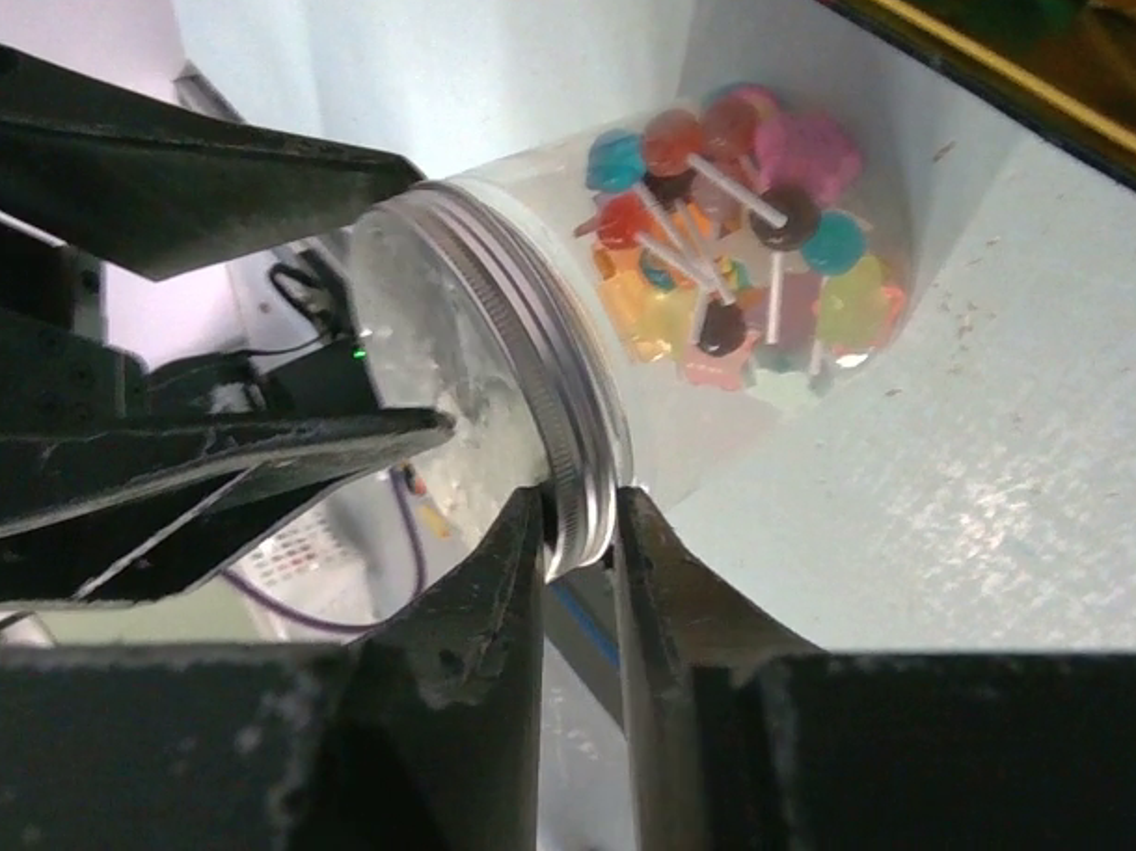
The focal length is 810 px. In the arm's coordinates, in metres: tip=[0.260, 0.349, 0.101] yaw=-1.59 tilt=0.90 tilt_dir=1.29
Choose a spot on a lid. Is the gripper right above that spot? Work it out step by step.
Lid: at (483, 352)
Spot straight below the gripper: (745, 403)
Offset right in the picture ≈ -0.019 m
Offset up in the picture ≈ 0.027 m
Picture right, in the arm's axes = (cos(yaw), sin(yaw)) = (cos(-1.59), sin(-1.59)) = (-0.019, -1.000)
Picture up, in the arm's axes = (-sin(yaw), cos(yaw)) = (1.000, -0.019)
Move = offset right × picture right + offset up × picture up = -0.019 × (-0.019, -1.000) + 0.027 × (1.000, -0.019) = (0.027, 0.018) m
New position = tip + move = (0.260, 0.349) + (0.027, 0.018) = (0.287, 0.367) m
Length of the move = √(0.027² + 0.018²) = 0.032 m
Lined up (within 0.02 m)? 0.032 ≥ 0.02, so no
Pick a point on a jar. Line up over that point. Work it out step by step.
Jar: at (626, 291)
Spot straight below the gripper: (745, 403)
Offset right in the picture ≈ -0.010 m
Offset up in the picture ≈ 0.033 m
Picture right, in the arm's axes = (cos(yaw), sin(yaw)) = (cos(-1.59), sin(-1.59)) = (-0.019, -1.000)
Picture up, in the arm's axes = (-sin(yaw), cos(yaw)) = (1.000, -0.019)
Move = offset right × picture right + offset up × picture up = -0.010 × (-0.019, -1.000) + 0.033 × (1.000, -0.019) = (0.033, 0.009) m
New position = tip + move = (0.260, 0.349) + (0.033, 0.009) = (0.293, 0.358) m
Length of the move = √(0.033² + 0.009²) = 0.034 m
Lined up before moving (within 0.02 m)? 0.034 ≥ 0.02, so no
